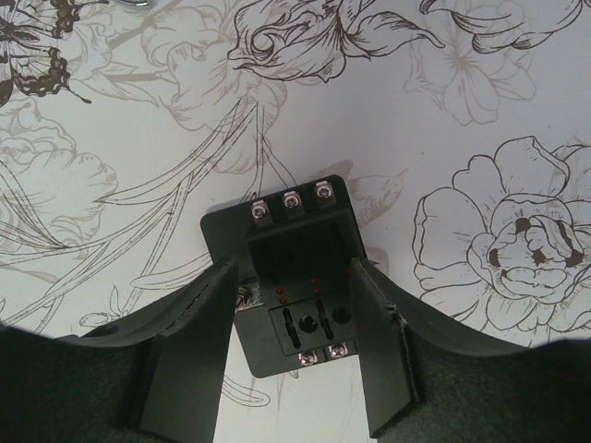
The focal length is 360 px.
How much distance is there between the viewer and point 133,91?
169 millimetres

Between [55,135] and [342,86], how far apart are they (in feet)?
0.458

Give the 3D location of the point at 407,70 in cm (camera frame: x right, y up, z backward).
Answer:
(4.8, 6.7, -15.8)

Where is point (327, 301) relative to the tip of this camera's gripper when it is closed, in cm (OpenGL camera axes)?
(1.8, -1.6, -0.9)

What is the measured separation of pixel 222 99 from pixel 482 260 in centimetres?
14.2

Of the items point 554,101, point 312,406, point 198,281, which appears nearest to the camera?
point 198,281

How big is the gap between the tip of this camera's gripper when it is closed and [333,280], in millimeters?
23

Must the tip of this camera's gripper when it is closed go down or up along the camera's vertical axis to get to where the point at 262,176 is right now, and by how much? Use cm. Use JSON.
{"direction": "up", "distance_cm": 4.0}

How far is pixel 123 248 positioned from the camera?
0.181m

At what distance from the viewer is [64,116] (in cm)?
17.3

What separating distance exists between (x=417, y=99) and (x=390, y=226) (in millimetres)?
58

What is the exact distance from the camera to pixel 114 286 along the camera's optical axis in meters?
0.185

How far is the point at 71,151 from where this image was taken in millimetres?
176

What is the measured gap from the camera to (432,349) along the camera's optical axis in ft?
0.197

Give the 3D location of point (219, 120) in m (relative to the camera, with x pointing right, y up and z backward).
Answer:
(-0.037, 0.048, -0.168)

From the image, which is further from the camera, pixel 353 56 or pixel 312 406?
pixel 312 406

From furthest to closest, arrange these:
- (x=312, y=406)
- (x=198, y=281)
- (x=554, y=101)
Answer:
(x=312, y=406) > (x=554, y=101) > (x=198, y=281)

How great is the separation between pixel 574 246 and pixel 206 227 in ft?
0.559

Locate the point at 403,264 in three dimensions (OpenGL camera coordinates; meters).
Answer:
(0.049, -0.019, -0.171)

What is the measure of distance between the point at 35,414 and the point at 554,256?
0.194 metres

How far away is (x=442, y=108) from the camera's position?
0.160 meters

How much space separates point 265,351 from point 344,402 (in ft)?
0.165

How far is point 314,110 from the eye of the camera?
0.538ft

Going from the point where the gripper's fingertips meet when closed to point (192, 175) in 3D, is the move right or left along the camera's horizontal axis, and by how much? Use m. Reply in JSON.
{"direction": "left", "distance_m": 0.045}

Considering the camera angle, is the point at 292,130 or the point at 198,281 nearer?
the point at 198,281

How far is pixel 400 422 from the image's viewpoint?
0.078 meters

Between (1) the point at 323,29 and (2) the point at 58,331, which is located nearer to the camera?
(1) the point at 323,29
